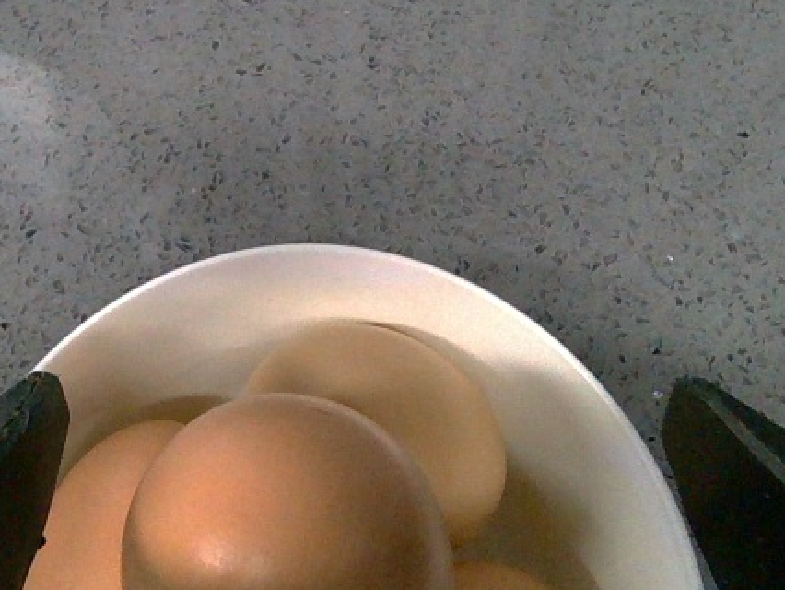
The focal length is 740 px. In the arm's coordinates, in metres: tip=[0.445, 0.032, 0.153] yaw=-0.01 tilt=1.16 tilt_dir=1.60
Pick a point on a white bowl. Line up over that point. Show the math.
White bowl: at (312, 264)
Where the gripper would land: (351, 396)
Offset right in the picture: about -0.007 m
Offset up in the picture: about 0.035 m
Picture right, in the arm's axes = (cos(yaw), sin(yaw)) = (cos(-0.01), sin(-0.01)) = (1.000, -0.010)
Picture up, in the arm's axes = (-sin(yaw), cos(yaw)) = (0.010, 1.000)
Move = offset right * picture right + offset up * picture up = -0.007 * (1.000, -0.010) + 0.035 * (0.010, 1.000) = (-0.007, 0.035) m
Goal = tip + move = (0.445, 0.032) + (-0.007, 0.035) = (0.438, 0.067) m
Length of the move = sqrt((-0.007)^2 + 0.035^2) = 0.036 m
Lined up to begin with (within 0.02 m)? 0.036 >= 0.02, so no
